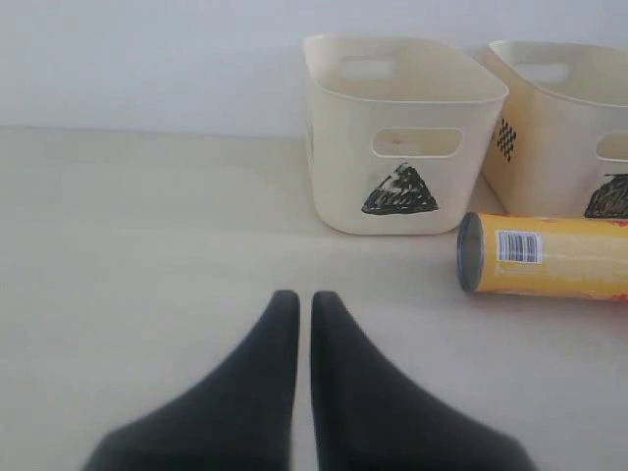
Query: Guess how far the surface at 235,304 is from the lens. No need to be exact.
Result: 396mm
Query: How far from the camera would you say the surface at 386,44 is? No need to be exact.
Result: 623mm
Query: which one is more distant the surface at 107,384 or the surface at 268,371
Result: The surface at 107,384
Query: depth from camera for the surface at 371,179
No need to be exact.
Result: 447mm
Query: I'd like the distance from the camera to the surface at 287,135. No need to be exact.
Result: 705mm
